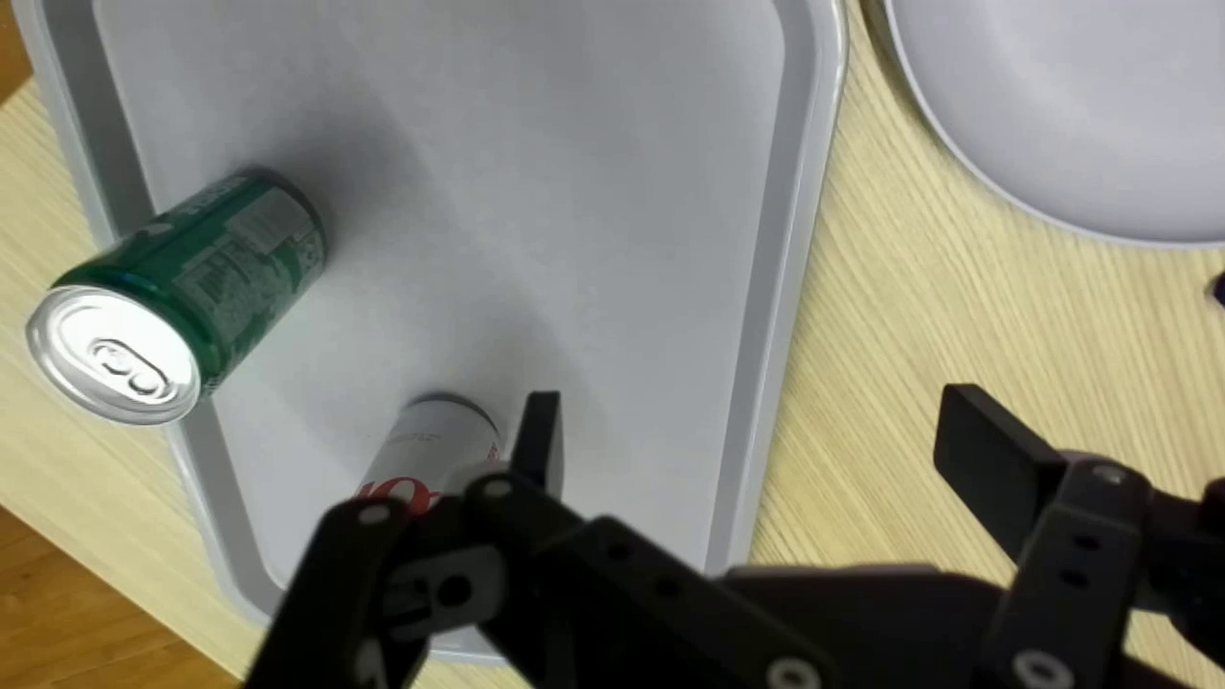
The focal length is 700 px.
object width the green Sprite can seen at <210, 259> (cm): 5.6
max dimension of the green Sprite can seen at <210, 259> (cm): 11.0
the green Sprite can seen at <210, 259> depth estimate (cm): 23.7
